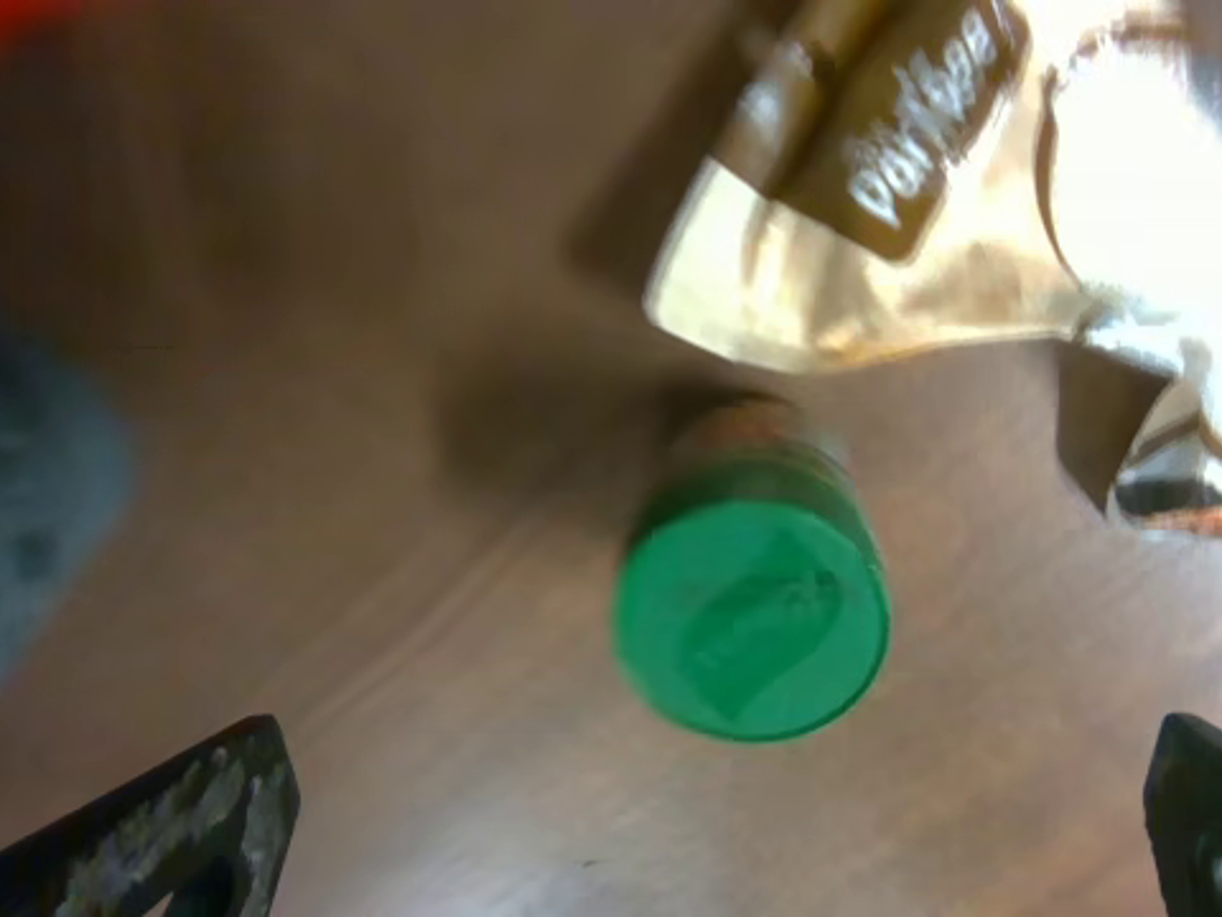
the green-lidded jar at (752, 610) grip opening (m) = 0.058
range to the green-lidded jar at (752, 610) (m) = 0.189
